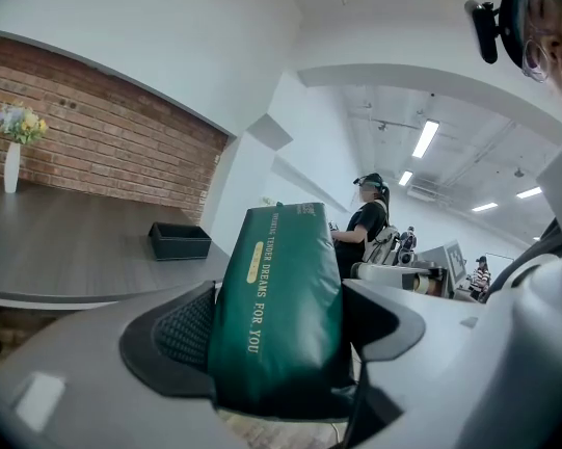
How far are the container at (179, 240) and the packet at (276, 280) from each other, in cm?
Answer:
50.9 centimeters
Which is nearest the camera out of the packet at (276, 280) and the container at (179, 240)?
Answer:
the packet
From the spot at pixel (355, 155), how far is the spot at pixel (176, 87), in cm?
Answer:
421.0 centimeters
The spot at pixel (268, 341) is how far from the camera, in cm?
Answer:
8.6 centimeters
If I'm looking through this camera, how far away is the spot at pixel (247, 180), in cm?
Answer:
124.8 centimeters
